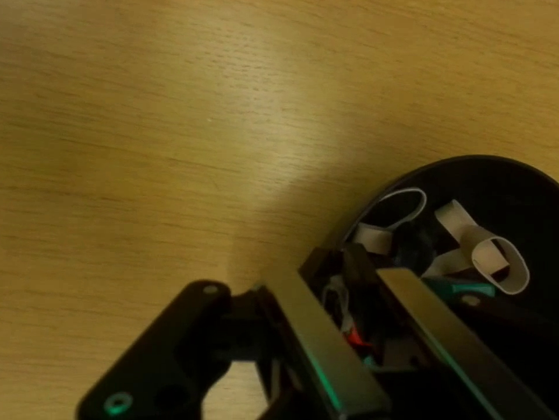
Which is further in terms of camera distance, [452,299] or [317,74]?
[317,74]

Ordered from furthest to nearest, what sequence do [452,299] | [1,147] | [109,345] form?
[109,345] → [1,147] → [452,299]

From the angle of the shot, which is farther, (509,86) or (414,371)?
(509,86)

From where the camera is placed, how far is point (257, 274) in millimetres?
246

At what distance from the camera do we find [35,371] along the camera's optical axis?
21.8cm

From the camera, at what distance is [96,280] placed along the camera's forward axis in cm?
22.2

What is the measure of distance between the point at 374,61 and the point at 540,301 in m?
0.167

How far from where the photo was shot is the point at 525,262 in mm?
252

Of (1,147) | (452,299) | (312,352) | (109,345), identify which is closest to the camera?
(312,352)

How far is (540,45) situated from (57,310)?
1.086ft

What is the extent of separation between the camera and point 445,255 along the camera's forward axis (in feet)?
0.830

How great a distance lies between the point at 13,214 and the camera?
208mm

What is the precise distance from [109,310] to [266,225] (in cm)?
9.7

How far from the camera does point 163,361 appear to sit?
90mm

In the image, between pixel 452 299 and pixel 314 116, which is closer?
pixel 452 299

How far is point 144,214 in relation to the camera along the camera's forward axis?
226mm

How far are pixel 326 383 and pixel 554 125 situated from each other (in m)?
0.287

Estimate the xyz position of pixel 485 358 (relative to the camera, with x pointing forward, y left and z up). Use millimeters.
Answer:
(92, -43, -31)

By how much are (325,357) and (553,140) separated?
0.278m

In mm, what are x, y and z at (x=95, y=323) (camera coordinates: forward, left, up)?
(224, 99, -61)

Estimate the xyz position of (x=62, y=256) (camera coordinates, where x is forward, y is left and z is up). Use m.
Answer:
(0.216, 0.113, -0.024)

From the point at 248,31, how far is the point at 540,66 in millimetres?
192

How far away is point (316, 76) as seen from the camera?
245mm
